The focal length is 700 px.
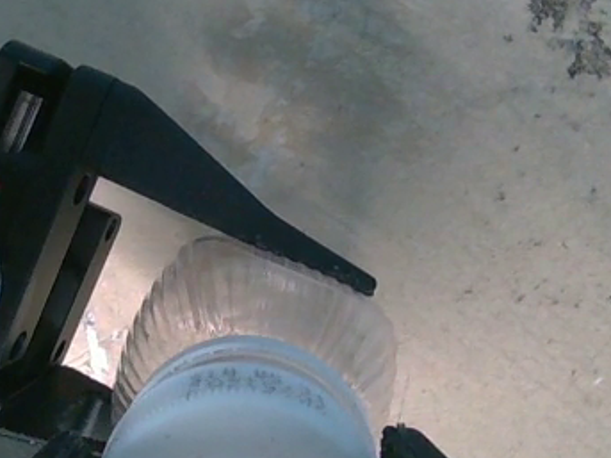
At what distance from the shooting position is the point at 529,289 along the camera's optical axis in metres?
0.298

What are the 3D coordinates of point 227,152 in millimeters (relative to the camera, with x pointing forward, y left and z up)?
(294, 33, 32)

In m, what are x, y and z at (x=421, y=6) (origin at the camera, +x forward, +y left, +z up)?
(0.297, -0.047, 0.093)

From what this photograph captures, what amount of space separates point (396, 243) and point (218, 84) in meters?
0.100

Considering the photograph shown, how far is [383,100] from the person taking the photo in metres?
0.296

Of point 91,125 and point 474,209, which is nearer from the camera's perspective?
point 91,125

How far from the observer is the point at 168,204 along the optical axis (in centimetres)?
15.9

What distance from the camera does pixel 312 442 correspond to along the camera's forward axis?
3.55 inches

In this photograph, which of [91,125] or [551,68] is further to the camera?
[551,68]

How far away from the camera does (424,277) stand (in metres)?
0.296

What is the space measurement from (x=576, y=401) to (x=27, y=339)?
224 mm

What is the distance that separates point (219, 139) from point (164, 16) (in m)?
0.058

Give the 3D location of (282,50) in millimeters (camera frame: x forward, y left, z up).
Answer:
(295, 10, 75)

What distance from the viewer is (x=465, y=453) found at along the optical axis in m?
0.296

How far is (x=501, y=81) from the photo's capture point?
297mm

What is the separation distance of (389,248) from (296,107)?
70 mm

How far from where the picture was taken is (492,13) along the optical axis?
0.297 m

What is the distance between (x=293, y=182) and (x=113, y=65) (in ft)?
0.302

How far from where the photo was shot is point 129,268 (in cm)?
29.2

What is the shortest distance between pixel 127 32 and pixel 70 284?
0.449ft

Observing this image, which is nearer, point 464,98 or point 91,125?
point 91,125
